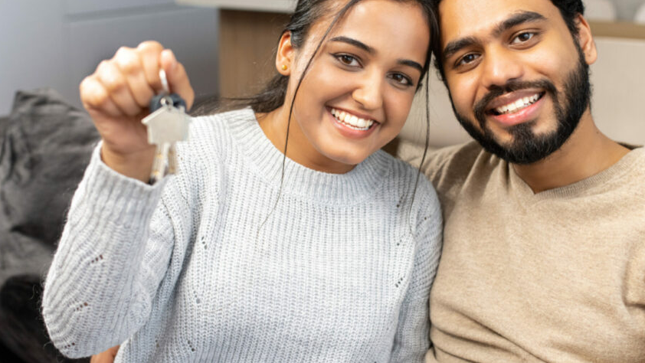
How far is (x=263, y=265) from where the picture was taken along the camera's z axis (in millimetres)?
1066

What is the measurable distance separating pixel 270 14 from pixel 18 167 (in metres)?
1.87

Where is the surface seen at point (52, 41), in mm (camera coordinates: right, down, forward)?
(-1330, -690, 4048)

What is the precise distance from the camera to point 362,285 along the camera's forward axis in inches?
43.6

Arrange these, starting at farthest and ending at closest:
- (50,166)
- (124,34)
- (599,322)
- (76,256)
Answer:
(124,34)
(50,166)
(599,322)
(76,256)

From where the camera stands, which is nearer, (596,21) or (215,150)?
(215,150)

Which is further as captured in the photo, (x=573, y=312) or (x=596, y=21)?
(x=596, y=21)

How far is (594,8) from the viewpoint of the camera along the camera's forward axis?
11.5ft

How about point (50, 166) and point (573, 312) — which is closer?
point (573, 312)

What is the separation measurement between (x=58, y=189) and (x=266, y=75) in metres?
0.45

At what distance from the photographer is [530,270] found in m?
1.09

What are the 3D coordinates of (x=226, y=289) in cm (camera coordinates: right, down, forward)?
(-12, 14, 105)

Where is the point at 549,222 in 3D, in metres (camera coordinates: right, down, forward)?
(0.31, 0.06, 1.09)

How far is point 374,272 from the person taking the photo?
3.68ft

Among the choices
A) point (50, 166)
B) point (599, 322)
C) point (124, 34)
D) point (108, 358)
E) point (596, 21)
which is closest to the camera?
point (599, 322)

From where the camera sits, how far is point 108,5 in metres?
4.27

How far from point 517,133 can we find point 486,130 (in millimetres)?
44

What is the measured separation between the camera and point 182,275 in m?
1.06

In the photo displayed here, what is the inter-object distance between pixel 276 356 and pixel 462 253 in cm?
30

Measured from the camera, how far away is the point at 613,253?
1009 mm

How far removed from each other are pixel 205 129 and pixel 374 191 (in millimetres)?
260

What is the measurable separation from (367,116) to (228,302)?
0.30 meters

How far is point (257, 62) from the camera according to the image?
3.04 meters
